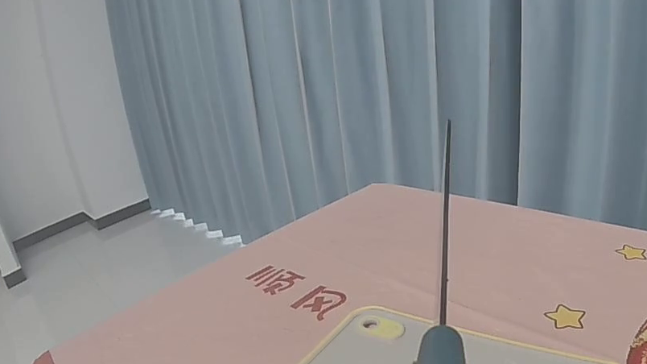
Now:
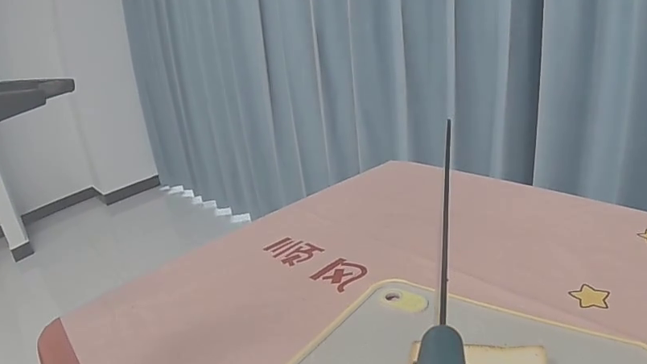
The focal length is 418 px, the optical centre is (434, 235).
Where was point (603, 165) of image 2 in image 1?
[587, 178]
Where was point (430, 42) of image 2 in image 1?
[412, 61]
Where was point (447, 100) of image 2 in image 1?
[431, 118]
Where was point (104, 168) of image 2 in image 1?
[94, 193]
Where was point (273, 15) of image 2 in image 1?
[257, 38]
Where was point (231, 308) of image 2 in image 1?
[214, 338]
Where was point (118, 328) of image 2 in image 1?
[105, 360]
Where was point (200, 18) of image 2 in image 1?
[186, 42]
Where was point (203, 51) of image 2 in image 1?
[189, 74]
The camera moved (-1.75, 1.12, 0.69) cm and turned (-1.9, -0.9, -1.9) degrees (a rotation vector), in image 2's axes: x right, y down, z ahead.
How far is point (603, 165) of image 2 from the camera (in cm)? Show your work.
In image 1: (587, 178)
Lens distortion: too large to triangulate
Depth by eye ~ 99.4 cm
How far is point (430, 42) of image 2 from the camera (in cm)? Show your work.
In image 1: (412, 61)
Lens distortion: too large to triangulate
Depth by eye ~ 115.5 cm
